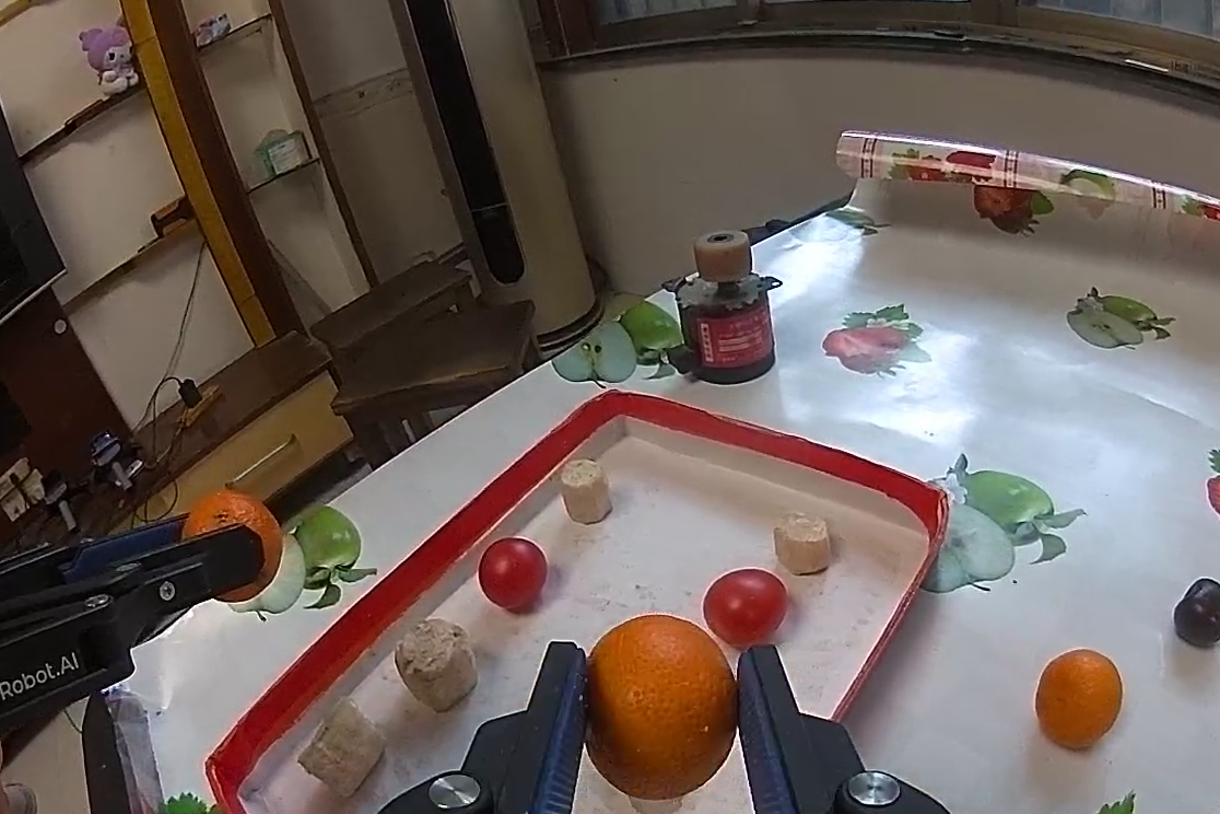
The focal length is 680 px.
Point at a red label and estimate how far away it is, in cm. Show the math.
Position in the image: (734, 340)
Endpoints: (696, 347), (772, 329)
Apparent size = sqrt((772 - 696)**2 + (347 - 329)**2) = 78 px
Real size ~ 4.8 cm
Depth = focal length * real size / apparent size = 680 * 4.8 / 78 = 41.8 cm
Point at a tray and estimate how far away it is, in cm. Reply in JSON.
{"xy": [703, 484], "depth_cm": 35.0}
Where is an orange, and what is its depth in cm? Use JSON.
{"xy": [660, 692], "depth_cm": 11.3}
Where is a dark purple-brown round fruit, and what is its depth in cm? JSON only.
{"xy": [1200, 617], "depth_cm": 20.6}
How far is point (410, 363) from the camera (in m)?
1.175
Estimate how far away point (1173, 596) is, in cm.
23.6
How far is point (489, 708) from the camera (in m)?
0.270
